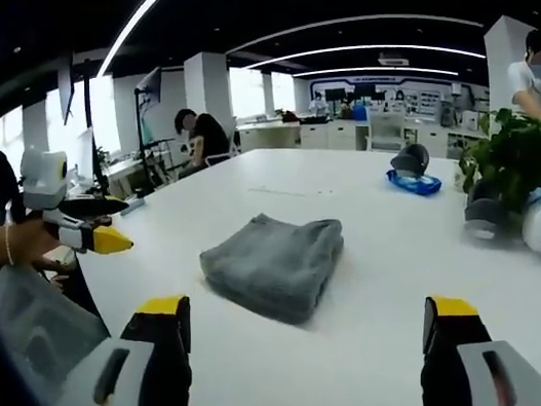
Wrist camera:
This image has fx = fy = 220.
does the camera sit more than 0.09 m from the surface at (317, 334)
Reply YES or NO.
YES

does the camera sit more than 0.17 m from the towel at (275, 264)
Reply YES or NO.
YES

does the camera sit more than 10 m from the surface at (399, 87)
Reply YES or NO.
NO

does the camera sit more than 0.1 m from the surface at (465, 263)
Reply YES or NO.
YES

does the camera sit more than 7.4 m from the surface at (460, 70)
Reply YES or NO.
NO

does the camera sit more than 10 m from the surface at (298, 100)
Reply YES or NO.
NO

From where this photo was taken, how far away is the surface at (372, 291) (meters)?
0.26 m

